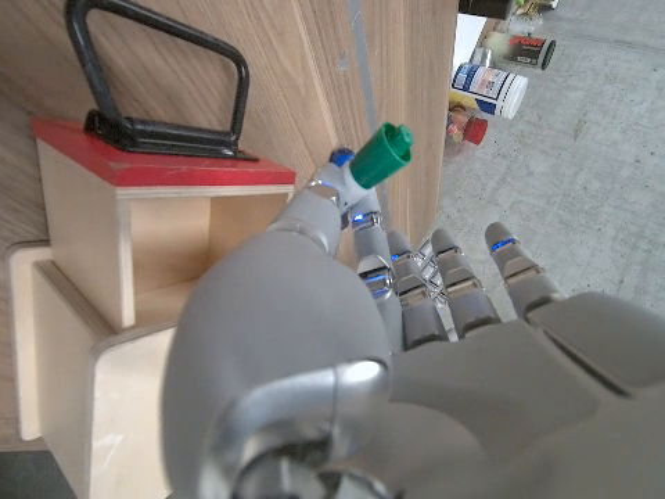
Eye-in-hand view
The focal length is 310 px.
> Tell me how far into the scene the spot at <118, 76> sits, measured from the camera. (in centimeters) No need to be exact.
21 cm
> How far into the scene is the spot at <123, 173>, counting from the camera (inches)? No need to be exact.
6 in
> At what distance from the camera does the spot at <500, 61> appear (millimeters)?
1042 mm
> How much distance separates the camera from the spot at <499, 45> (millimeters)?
1024 mm
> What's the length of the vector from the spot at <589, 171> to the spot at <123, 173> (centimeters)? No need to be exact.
122 cm
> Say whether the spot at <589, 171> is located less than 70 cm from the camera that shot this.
no
